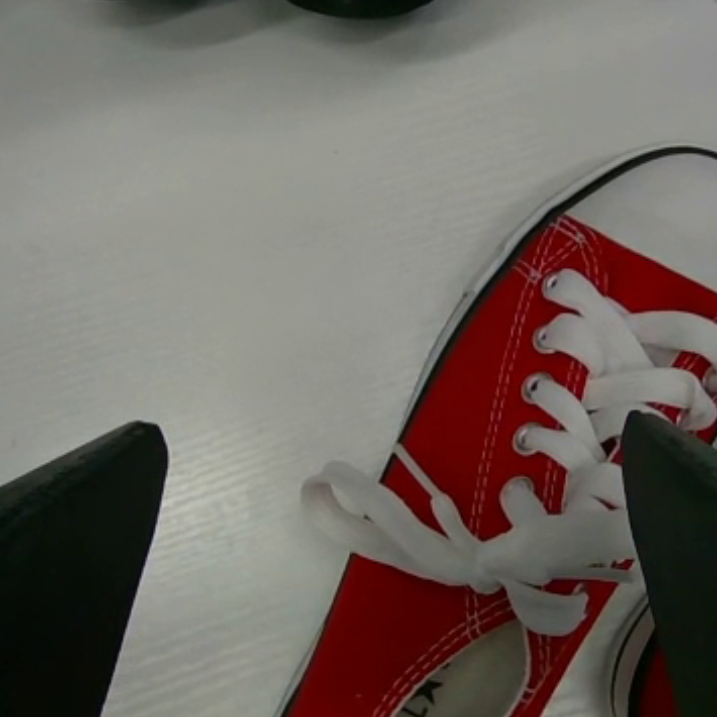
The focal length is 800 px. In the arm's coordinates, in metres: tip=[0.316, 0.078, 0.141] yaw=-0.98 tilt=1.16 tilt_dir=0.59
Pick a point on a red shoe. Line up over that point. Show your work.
Red shoe: at (556, 451)
Going straight down, the gripper lands at: (402, 475)
Offset right in the picture ≈ 0.039 m
Offset up in the picture ≈ 0.005 m
Picture right, in the arm's axes = (cos(yaw), sin(yaw)) = (cos(-0.98), sin(-0.98)) = (0.557, -0.830)
Picture up, in the arm's axes = (-sin(yaw), cos(yaw)) = (0.830, 0.557)
Move = offset right · picture right + offset up · picture up = 0.039 · (0.557, -0.830) + 0.005 · (0.830, 0.557) = (0.026, -0.030) m
Goal = tip + move = (0.316, 0.078) + (0.026, -0.030) = (0.342, 0.048) m
Length of the move = √(0.026² + (-0.030)²) = 0.040 m
Lined up before the move (within 0.02 m)? 0.040 ≥ 0.02, so no
